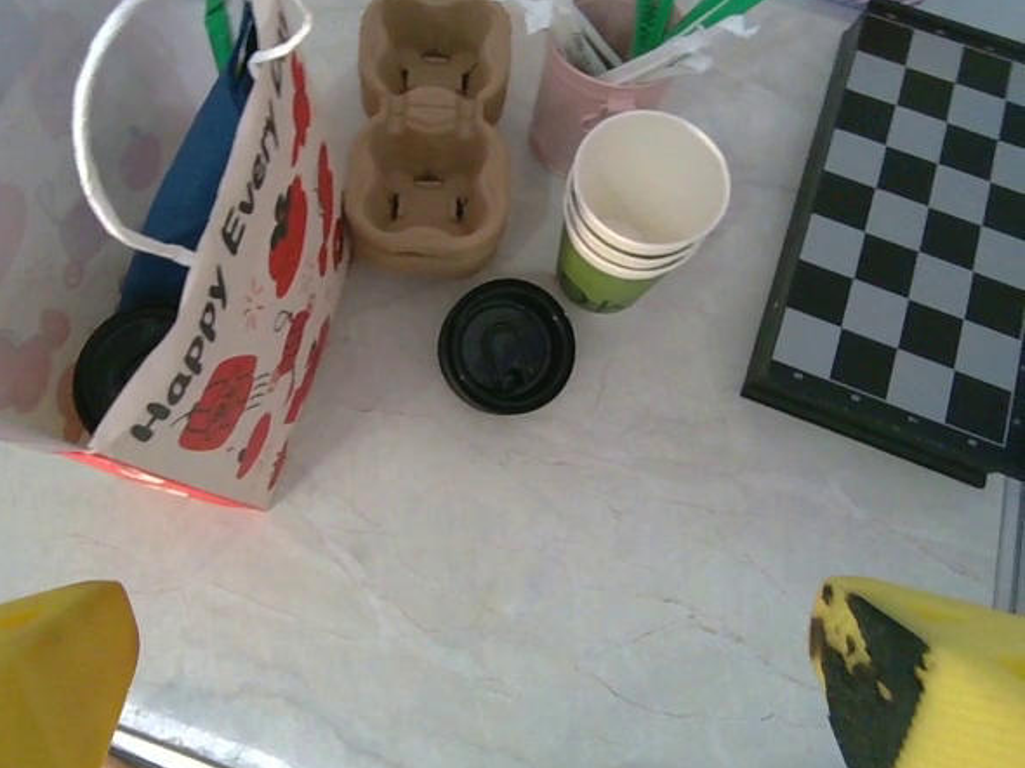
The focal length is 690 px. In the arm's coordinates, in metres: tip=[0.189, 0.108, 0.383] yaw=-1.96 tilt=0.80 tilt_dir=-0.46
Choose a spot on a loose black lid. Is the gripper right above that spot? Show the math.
Loose black lid: pixel (506, 344)
Spot straight below the gripper: (432, 603)
Gap right in the picture ~ 0.050 m
Gap up in the picture ~ 0.168 m
Picture right, in the arm's axes = (cos(yaw), sin(yaw)) = (cos(-1.96), sin(-1.96)) = (-0.379, -0.925)
Picture up, in the arm's axes = (-sin(yaw), cos(yaw)) = (0.925, -0.379)
Move = gap right * picture right + gap up * picture up = 0.050 * (-0.379, -0.925) + 0.168 * (0.925, -0.379) = (0.136, -0.110) m
Target = tip + move = (0.189, 0.108) + (0.136, -0.110) = (0.325, -0.002) m
Distance to move = sqrt(0.136**2 + (-0.110)**2) = 0.175 m
Lined up (within 0.02 m)? 0.175 >= 0.02, so no
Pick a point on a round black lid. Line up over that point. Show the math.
Round black lid: pixel (119, 362)
Spot straight below the gripper: (432, 603)
Gap right in the picture ~ -0.169 m
Gap up in the picture ~ 0.122 m
Picture right, in the arm's axes = (cos(yaw), sin(yaw)) = (cos(-1.96), sin(-1.96)) = (-0.379, -0.925)
Picture up, in the arm's axes = (-sin(yaw), cos(yaw)) = (0.925, -0.379)
Move = gap right * picture right + gap up * picture up = -0.169 * (-0.379, -0.925) + 0.122 * (0.925, -0.379) = (0.177, 0.110) m
Target = tip + move = (0.189, 0.108) + (0.177, 0.110) = (0.366, 0.218) m
Distance to move = sqrt(0.177**2 + 0.110**2) = 0.208 m
Lined up before the move (within 0.02 m)? 0.208 >= 0.02, so no
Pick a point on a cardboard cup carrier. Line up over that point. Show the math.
Cardboard cup carrier: pixel (429, 129)
Spot straight below the gripper: (432, 603)
Gap right in the picture ~ -0.005 m
Gap up in the picture ~ 0.302 m
Picture right, in the arm's axes = (cos(yaw), sin(yaw)) = (cos(-1.96), sin(-1.96)) = (-0.379, -0.925)
Picture up, in the arm's axes = (-sin(yaw), cos(yaw)) = (0.925, -0.379)
Move = gap right * picture right + gap up * picture up = -0.005 * (-0.379, -0.925) + 0.302 * (0.925, -0.379) = (0.281, -0.110) m
Target = tip + move = (0.189, 0.108) + (0.281, -0.110) = (0.470, -0.002) m
Distance to move = sqrt(0.281**2 + (-0.110)**2) = 0.302 m
Lined up before the move (within 0.02 m)? 0.302 >= 0.02, so no
